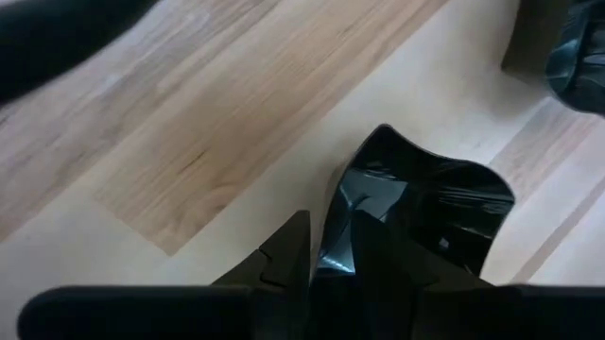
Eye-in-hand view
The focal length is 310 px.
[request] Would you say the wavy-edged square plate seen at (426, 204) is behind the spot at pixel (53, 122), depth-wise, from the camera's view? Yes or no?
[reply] Yes.
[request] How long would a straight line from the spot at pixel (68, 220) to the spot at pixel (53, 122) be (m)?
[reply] 0.033
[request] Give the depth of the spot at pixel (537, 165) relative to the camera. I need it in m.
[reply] 0.185
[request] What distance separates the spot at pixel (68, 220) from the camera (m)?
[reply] 0.104
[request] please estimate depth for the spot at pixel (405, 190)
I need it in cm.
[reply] 14.7
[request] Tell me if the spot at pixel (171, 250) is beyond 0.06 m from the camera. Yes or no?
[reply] Yes.
